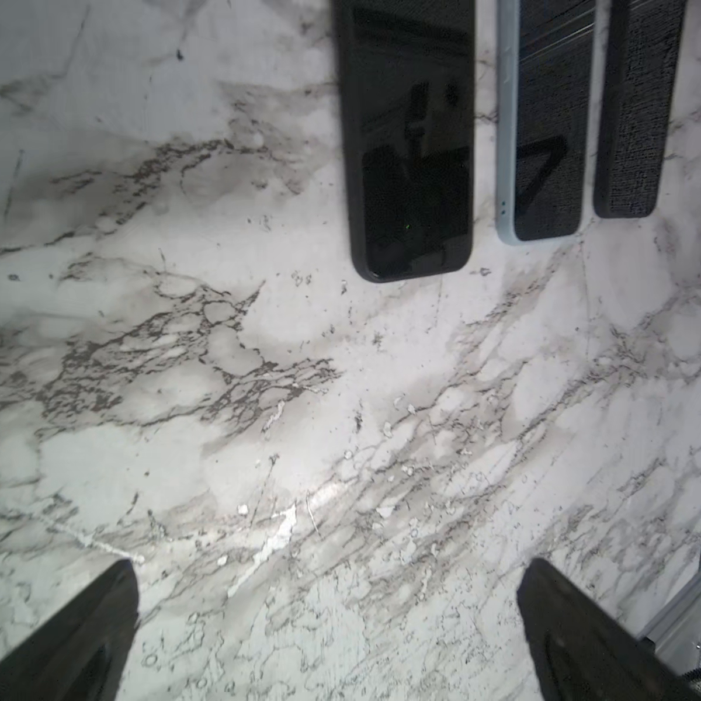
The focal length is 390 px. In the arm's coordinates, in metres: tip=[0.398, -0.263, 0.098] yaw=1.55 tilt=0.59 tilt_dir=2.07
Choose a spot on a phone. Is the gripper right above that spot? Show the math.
Phone: at (405, 45)
Going straight down, the gripper lands at: (215, 448)
Offset right in the image: about 0.087 m
Offset up in the image: about 0.163 m
Image right, in the arm's axes = (cos(yaw), sin(yaw)) = (cos(1.55), sin(1.55)) = (0.021, 1.000)
Image up, in the arm's axes = (-sin(yaw), cos(yaw)) = (-1.000, 0.021)
Move = offset right * image right + offset up * image up = 0.087 * (0.021, 1.000) + 0.163 * (-1.000, 0.021) = (-0.161, 0.090) m
Goal = tip + move = (0.398, -0.263) + (-0.161, 0.090) = (0.237, -0.173) m
Distance to move = sqrt((-0.161)^2 + 0.090^2) = 0.184 m
Lined up (within 0.02 m)? 0.184 >= 0.02, so no
